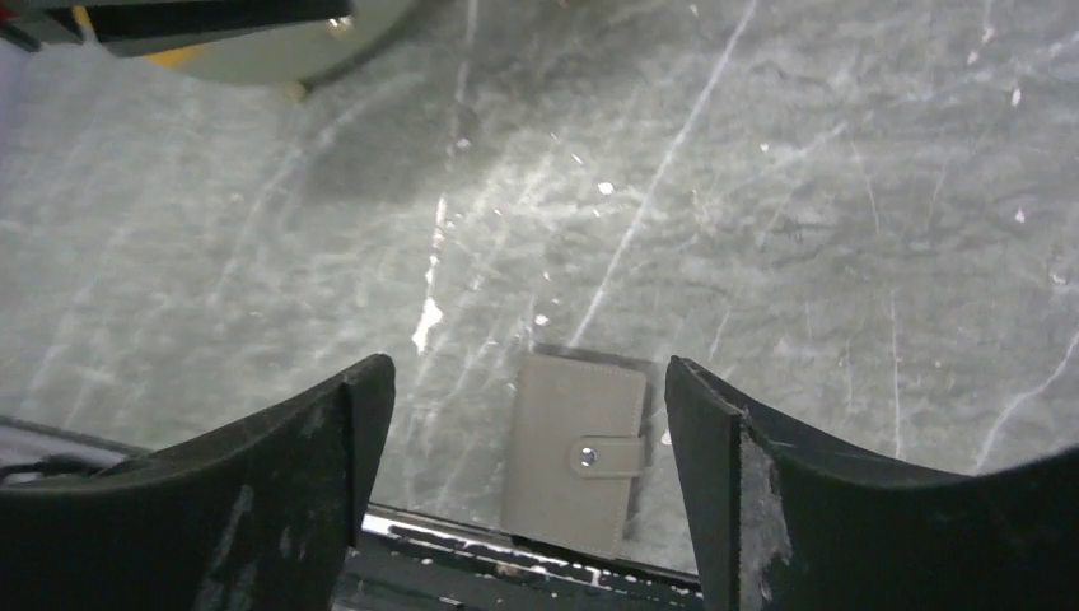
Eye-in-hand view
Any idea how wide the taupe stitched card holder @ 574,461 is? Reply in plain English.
Somewhere near 81 mm.
